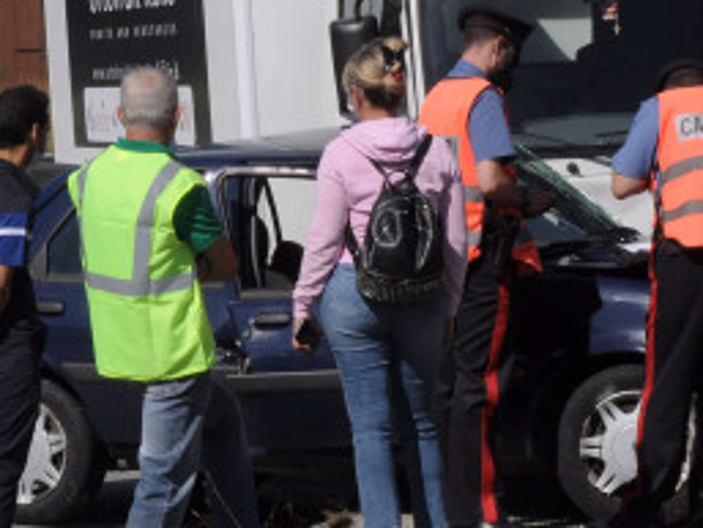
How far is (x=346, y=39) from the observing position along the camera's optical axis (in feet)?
38.0

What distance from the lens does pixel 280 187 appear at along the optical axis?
998 centimetres

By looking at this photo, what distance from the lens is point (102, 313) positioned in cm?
738

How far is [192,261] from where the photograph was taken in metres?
7.39

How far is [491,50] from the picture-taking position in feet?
28.8

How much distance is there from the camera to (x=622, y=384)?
8.71 metres

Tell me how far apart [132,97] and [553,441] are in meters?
2.36

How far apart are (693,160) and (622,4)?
3443 millimetres

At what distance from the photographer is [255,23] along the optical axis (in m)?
12.8

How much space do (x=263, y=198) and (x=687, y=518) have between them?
2.03 m

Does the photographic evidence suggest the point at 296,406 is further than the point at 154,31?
No

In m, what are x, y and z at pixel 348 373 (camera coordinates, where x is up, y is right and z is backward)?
(-0.35, -0.01, -7.87)

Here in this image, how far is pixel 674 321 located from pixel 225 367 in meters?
1.68

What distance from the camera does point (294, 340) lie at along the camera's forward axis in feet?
27.8

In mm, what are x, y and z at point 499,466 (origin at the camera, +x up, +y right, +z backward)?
(-725, 527, -8786)

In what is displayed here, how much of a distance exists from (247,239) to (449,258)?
165cm

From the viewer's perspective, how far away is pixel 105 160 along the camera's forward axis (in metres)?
7.38

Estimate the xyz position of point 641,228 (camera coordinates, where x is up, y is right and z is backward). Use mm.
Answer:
(167, 1342, -11349)

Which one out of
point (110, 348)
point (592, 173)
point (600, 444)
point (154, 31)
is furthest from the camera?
point (154, 31)

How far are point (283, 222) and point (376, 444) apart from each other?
2143mm

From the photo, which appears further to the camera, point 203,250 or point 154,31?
point 154,31

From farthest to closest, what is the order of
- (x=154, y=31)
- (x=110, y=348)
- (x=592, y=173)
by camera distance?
(x=154, y=31) > (x=592, y=173) > (x=110, y=348)

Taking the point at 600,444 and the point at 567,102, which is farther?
the point at 567,102
